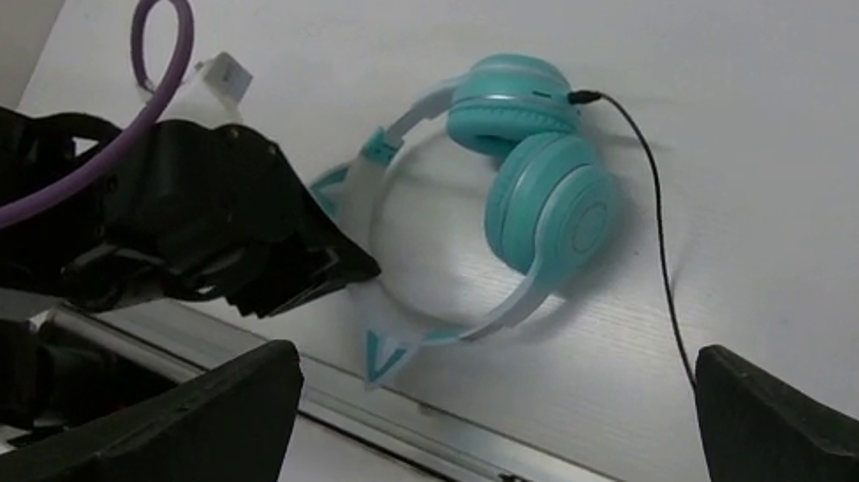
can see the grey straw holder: NO
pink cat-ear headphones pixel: Not in this picture
